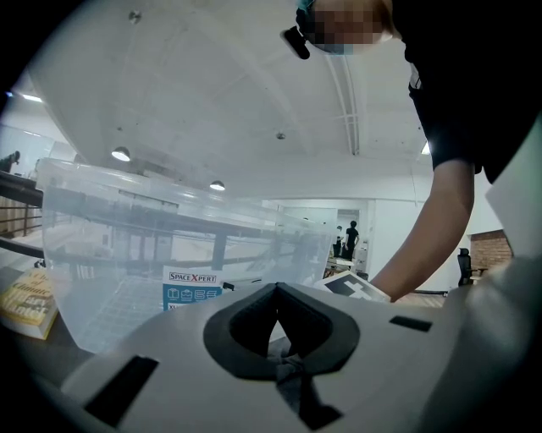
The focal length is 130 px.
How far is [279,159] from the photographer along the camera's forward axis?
160.77 inches

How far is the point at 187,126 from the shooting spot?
2.758m

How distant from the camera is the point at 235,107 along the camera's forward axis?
89.56 inches

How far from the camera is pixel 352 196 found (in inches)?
112.40

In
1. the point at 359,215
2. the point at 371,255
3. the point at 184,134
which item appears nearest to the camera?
the point at 371,255

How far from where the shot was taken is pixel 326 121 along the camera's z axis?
91.36 inches

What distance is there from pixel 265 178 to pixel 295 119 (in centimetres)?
219.5

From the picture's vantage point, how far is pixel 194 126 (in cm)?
279.2

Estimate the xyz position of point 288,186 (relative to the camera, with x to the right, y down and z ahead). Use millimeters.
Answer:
(493, -956, 3840)

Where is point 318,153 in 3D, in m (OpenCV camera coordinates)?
(1.375, -1.899, 3.426)

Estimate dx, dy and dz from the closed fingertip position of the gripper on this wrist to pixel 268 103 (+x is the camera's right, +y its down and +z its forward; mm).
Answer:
(-96, -2416, 2012)

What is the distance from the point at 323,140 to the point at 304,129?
25.00 inches

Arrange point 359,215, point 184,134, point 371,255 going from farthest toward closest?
1. point 359,215
2. point 184,134
3. point 371,255

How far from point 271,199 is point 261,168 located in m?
1.236

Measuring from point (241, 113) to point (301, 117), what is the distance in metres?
1.380

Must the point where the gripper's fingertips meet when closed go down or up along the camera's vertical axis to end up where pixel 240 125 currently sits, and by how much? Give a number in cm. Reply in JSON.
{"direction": "up", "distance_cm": 242.9}

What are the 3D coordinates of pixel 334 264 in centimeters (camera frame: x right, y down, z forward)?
(75.8, 57.7, 143.0)

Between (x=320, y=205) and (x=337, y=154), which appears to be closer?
(x=337, y=154)

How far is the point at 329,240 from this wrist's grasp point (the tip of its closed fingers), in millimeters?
242

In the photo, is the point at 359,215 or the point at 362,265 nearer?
the point at 362,265

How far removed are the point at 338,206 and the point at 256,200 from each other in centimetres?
317.4

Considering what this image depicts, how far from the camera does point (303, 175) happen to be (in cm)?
361.0

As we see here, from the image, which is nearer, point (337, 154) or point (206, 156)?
point (337, 154)

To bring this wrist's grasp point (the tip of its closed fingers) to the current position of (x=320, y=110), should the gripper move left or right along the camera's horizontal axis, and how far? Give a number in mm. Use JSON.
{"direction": "right", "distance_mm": 984}

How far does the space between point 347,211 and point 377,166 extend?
229.9 centimetres

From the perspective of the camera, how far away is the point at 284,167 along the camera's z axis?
3955 millimetres

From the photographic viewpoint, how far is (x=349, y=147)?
9.058 feet
